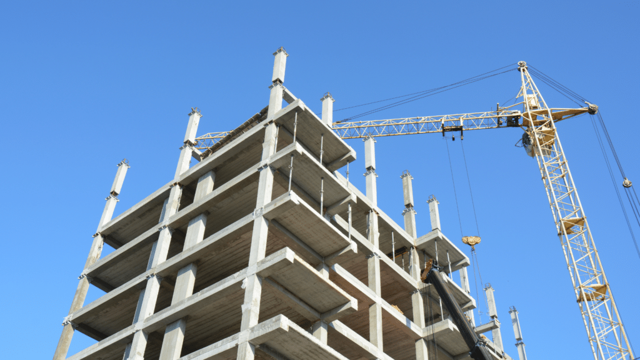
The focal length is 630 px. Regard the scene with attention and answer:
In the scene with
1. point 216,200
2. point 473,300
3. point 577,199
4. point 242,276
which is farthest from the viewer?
point 577,199

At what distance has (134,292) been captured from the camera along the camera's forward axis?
125 ft

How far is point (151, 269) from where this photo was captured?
3728cm

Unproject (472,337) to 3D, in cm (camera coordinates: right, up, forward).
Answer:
(912, -942, 3744)

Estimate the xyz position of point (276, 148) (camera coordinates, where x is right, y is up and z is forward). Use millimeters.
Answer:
(-2671, 1941, 38562)

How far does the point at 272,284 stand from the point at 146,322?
8185mm

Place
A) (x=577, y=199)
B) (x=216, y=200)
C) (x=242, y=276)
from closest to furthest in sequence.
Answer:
(x=242, y=276)
(x=216, y=200)
(x=577, y=199)

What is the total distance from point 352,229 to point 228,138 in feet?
40.7

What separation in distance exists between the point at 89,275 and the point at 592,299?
41557mm

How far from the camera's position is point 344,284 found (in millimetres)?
36375

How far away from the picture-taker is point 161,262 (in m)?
37.3

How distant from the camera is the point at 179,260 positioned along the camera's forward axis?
35688 mm

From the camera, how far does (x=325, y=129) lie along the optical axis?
38.7m

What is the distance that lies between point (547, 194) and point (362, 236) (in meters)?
30.2

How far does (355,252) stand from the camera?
3475cm

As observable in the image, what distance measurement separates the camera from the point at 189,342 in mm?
37094

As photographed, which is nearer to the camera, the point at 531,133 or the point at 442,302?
the point at 442,302

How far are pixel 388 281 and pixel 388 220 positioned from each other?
426 cm

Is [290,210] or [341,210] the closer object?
[290,210]

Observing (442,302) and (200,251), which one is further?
(442,302)

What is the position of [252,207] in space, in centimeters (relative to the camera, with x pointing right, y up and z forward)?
(-415, -167, 3841)

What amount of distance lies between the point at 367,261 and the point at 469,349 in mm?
8443

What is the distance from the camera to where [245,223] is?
110 feet
